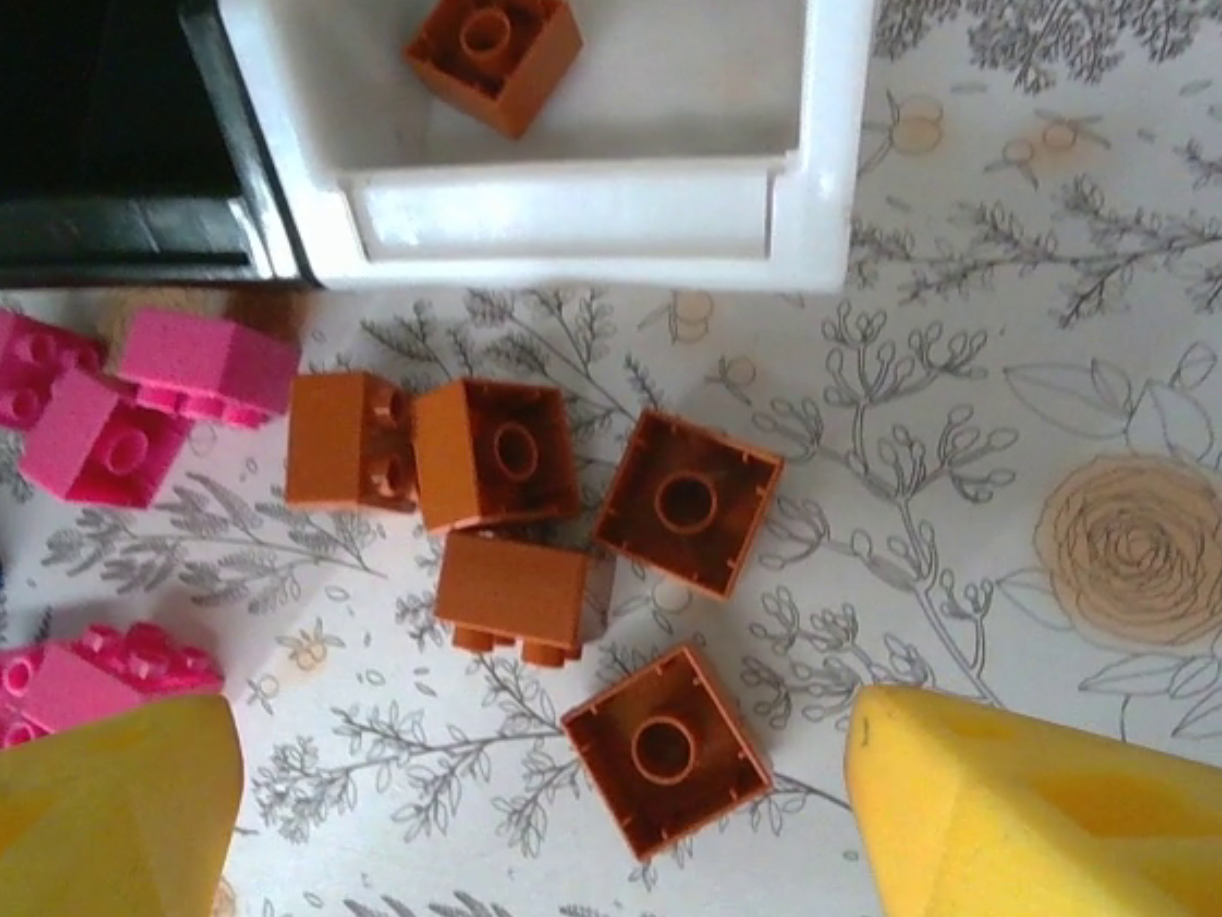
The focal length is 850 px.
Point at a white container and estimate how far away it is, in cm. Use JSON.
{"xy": [669, 138], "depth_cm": 21.8}
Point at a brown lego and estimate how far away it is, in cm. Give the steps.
Location: (495, 46)
Opposite edges: (438, 5), (557, 86)
Size in pixels = √((557 - 438)² + (86 - 5)²) = 144 px
True size ≈ 3.7 cm
Depth = focal length · true size / size in pixels = 850 · 3.7 / 144 = 21.8 cm
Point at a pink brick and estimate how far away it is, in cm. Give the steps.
Location: (7, 362)
Opposite edges: (2, 425), (37, 320)
Size in pixels = √((37 - 2)² + (425 - 320)²) = 111 px
True size ≈ 3.1 cm
Depth = focal length · true size / size in pixels = 850 · 3.1 / 111 = 23.7 cm
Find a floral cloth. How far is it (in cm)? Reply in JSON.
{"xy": [994, 417], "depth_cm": 18.5}
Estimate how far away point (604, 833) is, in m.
0.192
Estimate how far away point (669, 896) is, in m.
0.186
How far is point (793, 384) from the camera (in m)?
0.199
